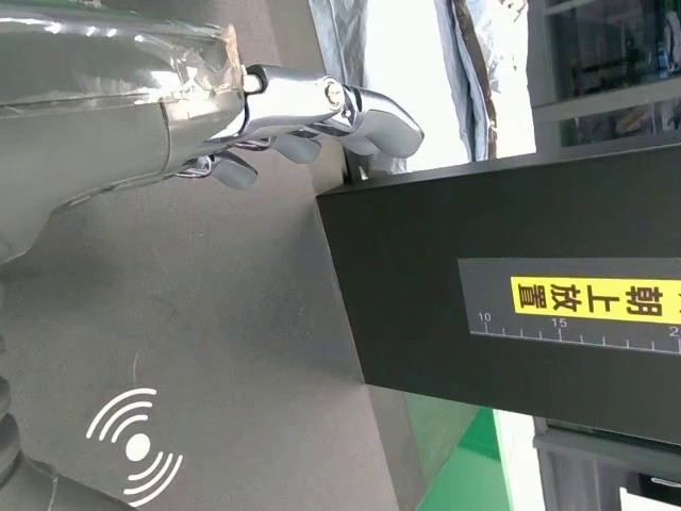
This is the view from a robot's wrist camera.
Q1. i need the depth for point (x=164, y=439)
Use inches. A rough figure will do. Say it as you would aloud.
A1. Nine inches

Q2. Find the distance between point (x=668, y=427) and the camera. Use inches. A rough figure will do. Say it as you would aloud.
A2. Nine inches

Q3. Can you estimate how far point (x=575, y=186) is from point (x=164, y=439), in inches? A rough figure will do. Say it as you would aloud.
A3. Nine inches

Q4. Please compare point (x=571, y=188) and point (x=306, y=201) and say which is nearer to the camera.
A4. Point (x=571, y=188)

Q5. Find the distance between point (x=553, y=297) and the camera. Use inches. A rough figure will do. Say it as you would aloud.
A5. Ten inches

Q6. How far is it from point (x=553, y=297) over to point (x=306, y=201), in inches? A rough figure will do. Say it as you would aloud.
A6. Six inches

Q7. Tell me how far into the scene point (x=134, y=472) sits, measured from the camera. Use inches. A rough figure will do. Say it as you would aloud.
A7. Eight inches

